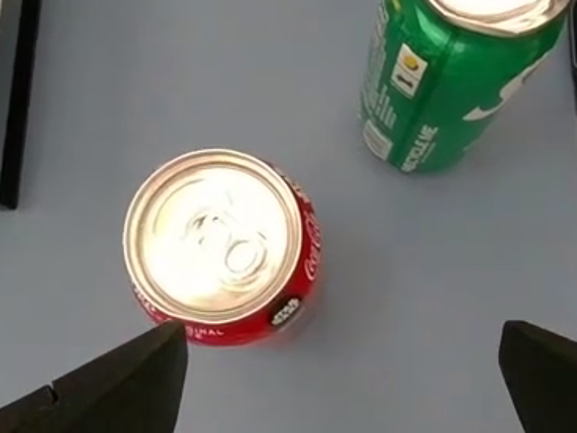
Would a small leftward step of the gripper, as seen by the wrist camera, shrink its side-to-side gap to the green can at pixel (458, 55)?
a. no b. yes
a. no
Were the wrist camera rolled upside down about its lens axis, would the red can at pixel (218, 248) show up to the right or left of the green can at pixel (458, 55)?
a. left b. right
b. right
